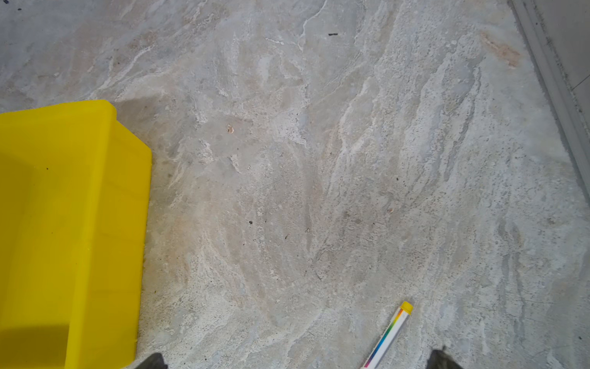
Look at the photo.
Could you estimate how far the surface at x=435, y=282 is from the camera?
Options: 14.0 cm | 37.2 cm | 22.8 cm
22.8 cm
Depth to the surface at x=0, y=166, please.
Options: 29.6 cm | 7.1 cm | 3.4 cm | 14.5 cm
29.6 cm
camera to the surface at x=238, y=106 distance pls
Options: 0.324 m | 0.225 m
0.324 m
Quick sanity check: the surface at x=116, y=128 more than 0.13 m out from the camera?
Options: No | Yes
Yes
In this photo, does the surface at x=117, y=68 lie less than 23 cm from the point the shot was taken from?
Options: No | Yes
No
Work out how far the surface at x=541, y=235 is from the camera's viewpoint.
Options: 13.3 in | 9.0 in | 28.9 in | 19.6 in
9.0 in
